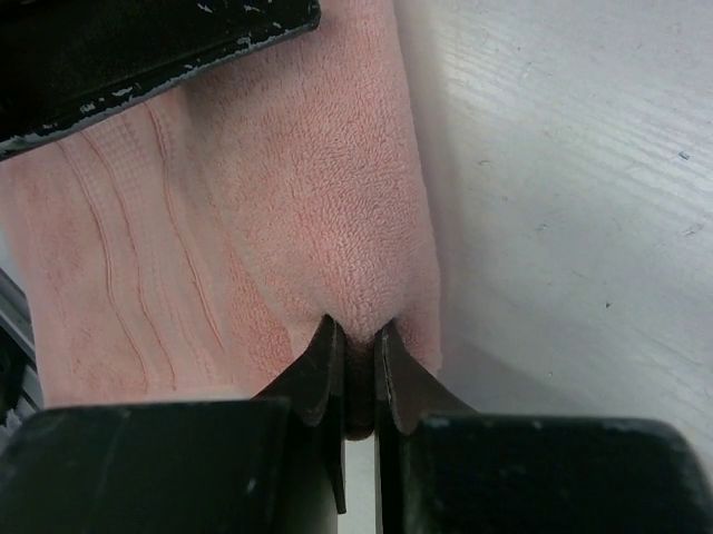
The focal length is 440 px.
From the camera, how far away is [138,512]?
0.029 meters

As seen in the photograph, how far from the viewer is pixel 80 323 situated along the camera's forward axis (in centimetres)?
22.7

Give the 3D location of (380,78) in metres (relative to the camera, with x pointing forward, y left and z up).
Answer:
(0.130, -0.004, 0.058)

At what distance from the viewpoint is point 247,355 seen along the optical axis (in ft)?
0.592

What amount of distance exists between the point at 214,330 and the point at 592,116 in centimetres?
16.8

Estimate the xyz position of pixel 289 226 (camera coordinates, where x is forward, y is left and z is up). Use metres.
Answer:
(0.135, 0.023, 0.015)

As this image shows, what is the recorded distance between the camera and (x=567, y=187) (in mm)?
140

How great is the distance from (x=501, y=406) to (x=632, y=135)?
0.328 feet

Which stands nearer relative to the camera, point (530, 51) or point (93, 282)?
point (530, 51)

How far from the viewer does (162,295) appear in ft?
0.681

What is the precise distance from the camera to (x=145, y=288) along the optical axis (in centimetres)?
21.1

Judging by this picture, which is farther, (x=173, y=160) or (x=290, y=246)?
(x=173, y=160)

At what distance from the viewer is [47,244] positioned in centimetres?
22.3

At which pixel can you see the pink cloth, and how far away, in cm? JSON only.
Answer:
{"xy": [323, 189], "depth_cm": 13.0}

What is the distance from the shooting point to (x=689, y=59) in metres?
0.122

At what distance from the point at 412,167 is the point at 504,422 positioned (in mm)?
111

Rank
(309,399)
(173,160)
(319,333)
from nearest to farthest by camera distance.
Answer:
1. (309,399)
2. (319,333)
3. (173,160)

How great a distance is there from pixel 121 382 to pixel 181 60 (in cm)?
18.3
